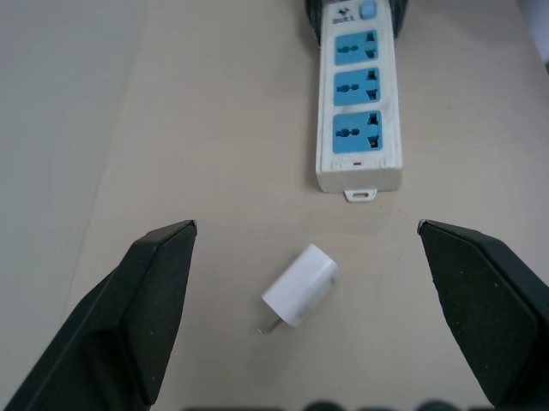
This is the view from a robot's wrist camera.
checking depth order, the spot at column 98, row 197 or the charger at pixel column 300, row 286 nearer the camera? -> charger at pixel column 300, row 286
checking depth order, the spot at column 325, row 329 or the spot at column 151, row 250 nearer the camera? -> spot at column 151, row 250
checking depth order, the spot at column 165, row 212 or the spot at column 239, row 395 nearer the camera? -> spot at column 239, row 395
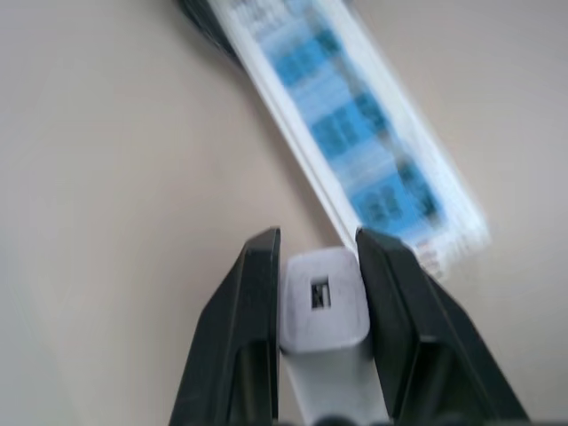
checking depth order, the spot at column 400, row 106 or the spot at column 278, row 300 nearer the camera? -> spot at column 278, row 300
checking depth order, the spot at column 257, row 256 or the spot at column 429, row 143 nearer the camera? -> spot at column 257, row 256
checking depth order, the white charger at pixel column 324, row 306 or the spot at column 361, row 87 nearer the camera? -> white charger at pixel column 324, row 306
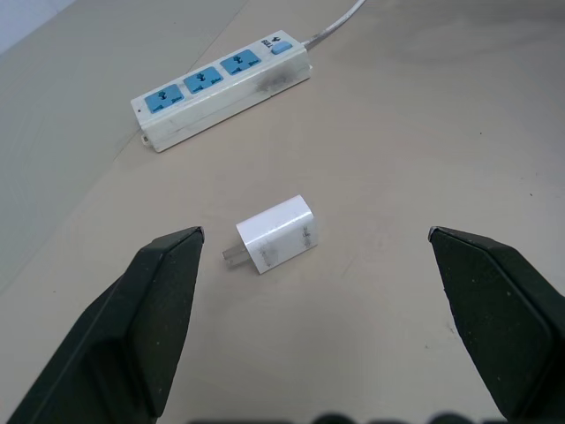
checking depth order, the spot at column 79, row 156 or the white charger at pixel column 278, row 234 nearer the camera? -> white charger at pixel column 278, row 234
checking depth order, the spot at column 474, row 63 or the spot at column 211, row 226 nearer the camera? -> spot at column 211, row 226
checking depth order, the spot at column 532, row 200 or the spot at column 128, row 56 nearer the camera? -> spot at column 532, row 200
